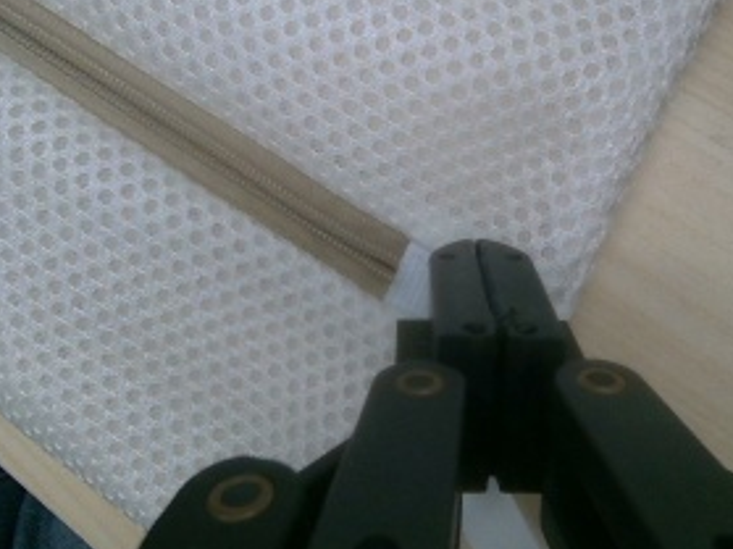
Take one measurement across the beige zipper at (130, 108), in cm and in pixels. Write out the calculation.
Physical span ≈ 1.3 cm
Endpoints: (118, 128), (151, 77)
Span in pixels = √((151 - 118)² + (128 - 77)²) = 61 px
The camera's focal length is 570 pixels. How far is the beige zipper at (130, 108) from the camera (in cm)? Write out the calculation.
Distance from the camera = focal length × physical span / span in pixels = 570 × 1.3 / 61 = 12.1 cm
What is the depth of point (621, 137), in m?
0.109
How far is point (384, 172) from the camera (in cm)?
10.1
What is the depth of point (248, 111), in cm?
12.2
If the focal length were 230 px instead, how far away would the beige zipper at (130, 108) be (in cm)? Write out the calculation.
Distance from the camera = focal length × physical span / span in pixels = 230 × 1.3 / 61 = 4.9 cm
